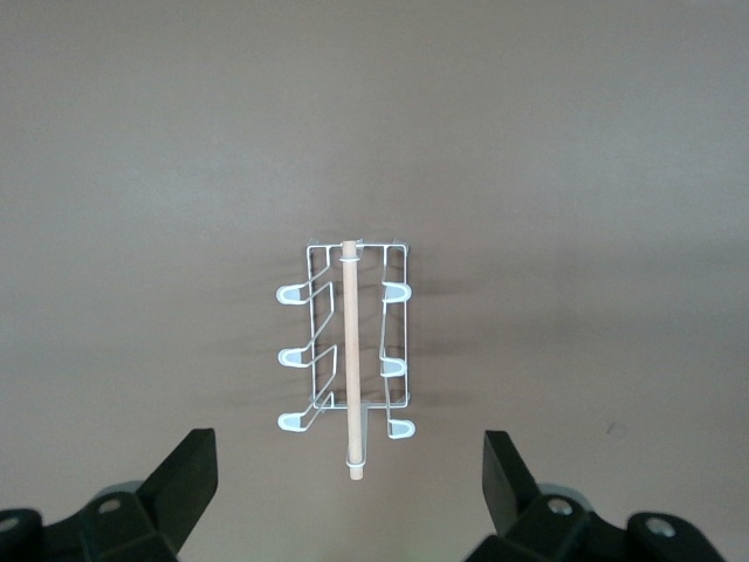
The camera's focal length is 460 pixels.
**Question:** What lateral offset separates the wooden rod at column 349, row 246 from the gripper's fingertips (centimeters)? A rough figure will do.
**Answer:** left: 2 cm

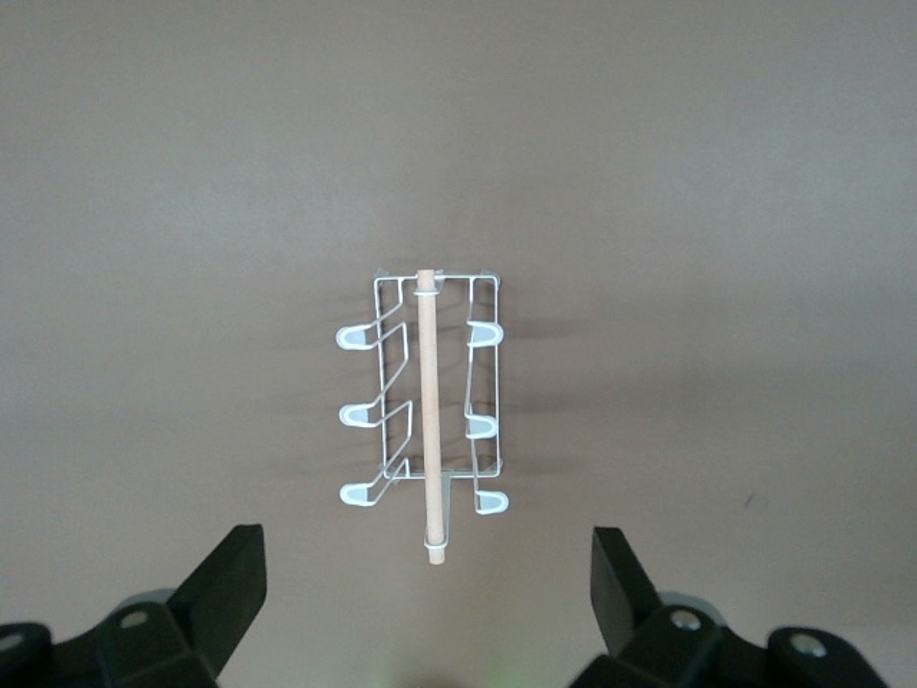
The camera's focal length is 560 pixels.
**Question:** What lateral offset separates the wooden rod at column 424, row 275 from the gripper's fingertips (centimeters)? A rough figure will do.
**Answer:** left: 2 cm

